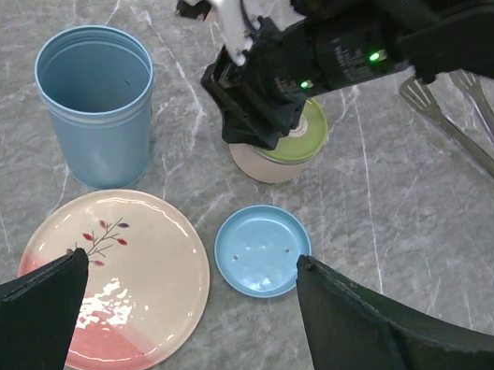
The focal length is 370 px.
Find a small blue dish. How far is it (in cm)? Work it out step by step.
Pixel: (261, 239)
Edges: (241, 291), (280, 208)
Size in the image = √((280 - 241)² + (291 - 208)²) = 92 px
Real size ≈ 11.2 cm
Depth = focal length · real size / size in the image = 370 · 11.2 / 92 = 45.0 cm
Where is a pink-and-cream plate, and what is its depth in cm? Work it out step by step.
Pixel: (147, 288)
Edges: (78, 198), (163, 359)
Size in the image = √((163 - 78)² + (359 - 198)²) = 182 px
Real size ≈ 20.8 cm
Depth = focal length · real size / size in the image = 370 · 20.8 / 182 = 42.3 cm
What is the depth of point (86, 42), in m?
0.365
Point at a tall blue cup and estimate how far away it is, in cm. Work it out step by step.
Pixel: (93, 70)
Edges: (94, 25), (94, 188)
Size in the image = 188 - 25 = 163 px
Real size ≈ 18.0 cm
Depth = focal length · real size / size in the image = 370 · 18.0 / 163 = 40.9 cm
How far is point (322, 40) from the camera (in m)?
0.261
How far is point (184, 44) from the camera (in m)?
0.564
